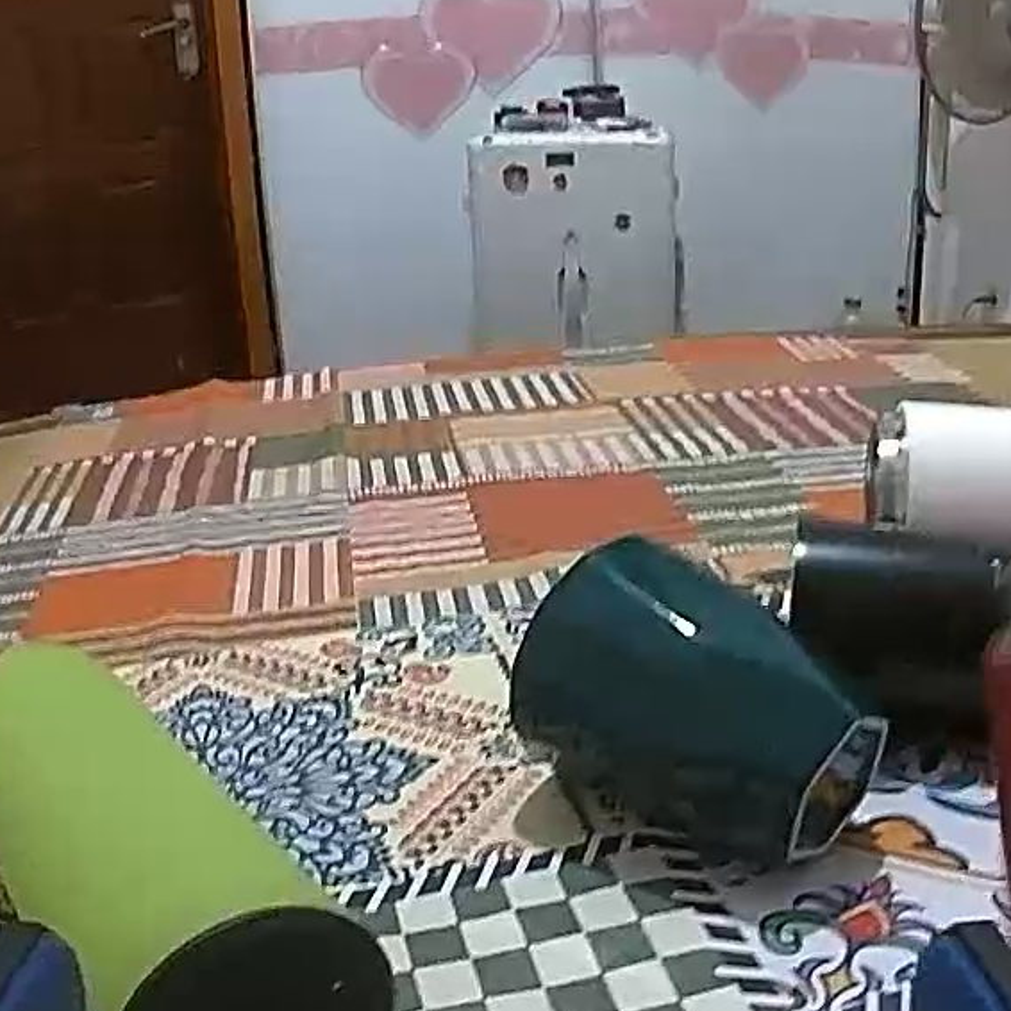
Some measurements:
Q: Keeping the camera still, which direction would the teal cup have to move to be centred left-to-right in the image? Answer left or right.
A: left
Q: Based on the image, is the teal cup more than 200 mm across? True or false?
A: false
